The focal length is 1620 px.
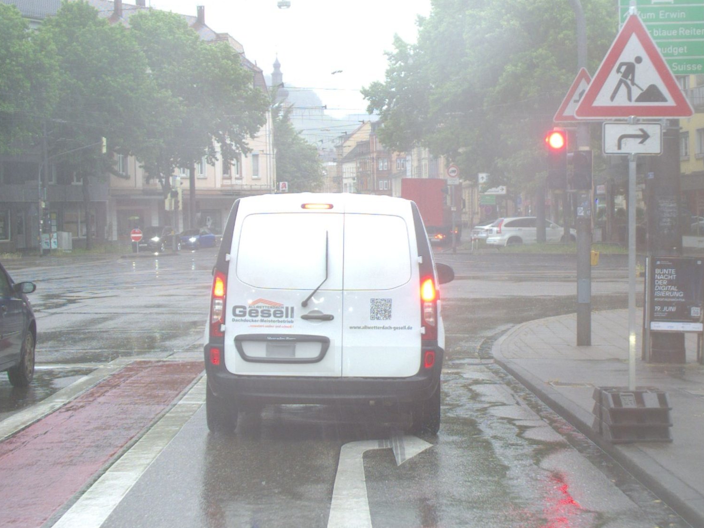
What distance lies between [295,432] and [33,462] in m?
1.82

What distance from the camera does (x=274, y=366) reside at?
450 inches

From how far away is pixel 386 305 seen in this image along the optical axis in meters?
11.4

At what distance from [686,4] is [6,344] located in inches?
373

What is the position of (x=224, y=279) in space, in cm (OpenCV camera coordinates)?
(-111, 13, 1404)

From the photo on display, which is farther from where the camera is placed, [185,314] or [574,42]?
[574,42]

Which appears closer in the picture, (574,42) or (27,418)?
(27,418)

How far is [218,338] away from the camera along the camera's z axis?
11.5m

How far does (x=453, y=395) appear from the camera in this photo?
11426mm

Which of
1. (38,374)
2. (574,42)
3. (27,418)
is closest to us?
(27,418)

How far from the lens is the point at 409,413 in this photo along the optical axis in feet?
38.1

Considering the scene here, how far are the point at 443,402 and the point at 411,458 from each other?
53cm

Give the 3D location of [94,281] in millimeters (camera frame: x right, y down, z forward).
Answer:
(-1787, 121, 11273)

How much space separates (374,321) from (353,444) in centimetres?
87

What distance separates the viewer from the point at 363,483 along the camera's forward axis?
11.4 meters

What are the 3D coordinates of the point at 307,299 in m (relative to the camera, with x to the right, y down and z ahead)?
(-0.31, 0.24, 11.39)

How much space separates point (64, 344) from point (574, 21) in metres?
8.44

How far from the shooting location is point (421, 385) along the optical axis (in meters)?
11.4

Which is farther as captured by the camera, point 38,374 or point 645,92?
point 38,374

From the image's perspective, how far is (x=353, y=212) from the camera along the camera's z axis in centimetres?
1146

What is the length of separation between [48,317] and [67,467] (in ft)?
8.63

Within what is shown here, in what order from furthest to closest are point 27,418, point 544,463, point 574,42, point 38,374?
point 574,42 → point 38,374 → point 27,418 → point 544,463

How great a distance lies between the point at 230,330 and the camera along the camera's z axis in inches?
443
